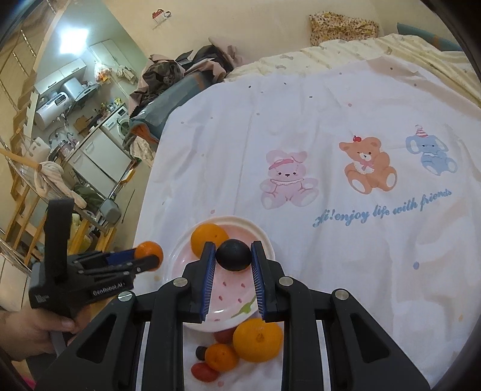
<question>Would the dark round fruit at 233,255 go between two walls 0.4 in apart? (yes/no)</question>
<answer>No</answer>
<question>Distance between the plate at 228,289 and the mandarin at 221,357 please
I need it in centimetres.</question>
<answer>Roughly 11.2 cm</answer>
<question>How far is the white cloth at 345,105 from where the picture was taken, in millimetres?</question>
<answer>Roughly 364 mm</answer>
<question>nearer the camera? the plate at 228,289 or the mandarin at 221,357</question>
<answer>The mandarin</answer>
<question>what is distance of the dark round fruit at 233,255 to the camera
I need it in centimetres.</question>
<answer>Roughly 11.4 cm</answer>
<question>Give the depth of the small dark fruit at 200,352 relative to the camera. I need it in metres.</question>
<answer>Roughly 0.196 m</answer>
